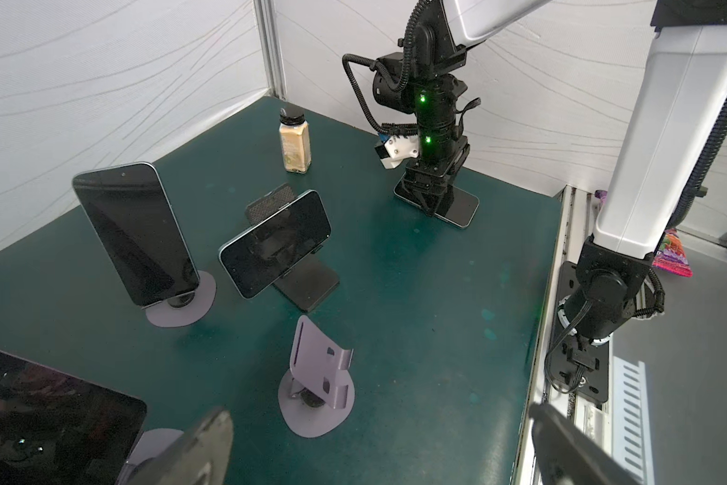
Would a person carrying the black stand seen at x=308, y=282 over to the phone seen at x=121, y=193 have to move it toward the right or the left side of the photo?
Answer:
left
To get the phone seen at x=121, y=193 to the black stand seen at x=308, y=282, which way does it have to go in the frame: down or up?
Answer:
down
